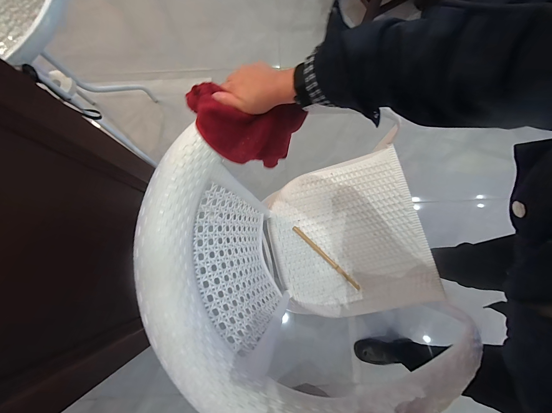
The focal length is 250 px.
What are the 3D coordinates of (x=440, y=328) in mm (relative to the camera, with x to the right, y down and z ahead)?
(686, 508, 1041)

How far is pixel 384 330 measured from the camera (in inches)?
42.24

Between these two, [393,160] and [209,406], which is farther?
[393,160]

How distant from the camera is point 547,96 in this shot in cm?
19.3

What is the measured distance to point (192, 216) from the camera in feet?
1.398

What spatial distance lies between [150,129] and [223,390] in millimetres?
1390

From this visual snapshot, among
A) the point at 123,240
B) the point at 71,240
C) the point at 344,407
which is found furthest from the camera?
the point at 123,240

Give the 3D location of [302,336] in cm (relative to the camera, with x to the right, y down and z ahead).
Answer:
(11.3, 54.9, 105.4)

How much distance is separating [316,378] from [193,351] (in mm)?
894

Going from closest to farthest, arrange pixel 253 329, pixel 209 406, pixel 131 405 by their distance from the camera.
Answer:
pixel 209 406
pixel 253 329
pixel 131 405

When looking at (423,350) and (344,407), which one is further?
(423,350)

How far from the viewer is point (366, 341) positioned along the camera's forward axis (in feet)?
3.376

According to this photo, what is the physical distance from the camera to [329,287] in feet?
2.308

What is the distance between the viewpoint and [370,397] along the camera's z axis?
0.402 m

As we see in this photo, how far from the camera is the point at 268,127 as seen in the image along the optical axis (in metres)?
0.470

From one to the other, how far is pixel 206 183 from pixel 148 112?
1.105 metres

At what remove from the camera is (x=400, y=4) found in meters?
1.321

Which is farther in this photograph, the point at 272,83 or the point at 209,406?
the point at 272,83

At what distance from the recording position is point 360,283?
70.1 centimetres

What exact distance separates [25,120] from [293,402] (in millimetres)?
614

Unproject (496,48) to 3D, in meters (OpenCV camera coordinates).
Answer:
(0.183, -0.131, 0.207)

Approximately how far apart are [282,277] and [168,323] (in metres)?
0.396

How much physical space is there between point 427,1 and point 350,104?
4.927ft
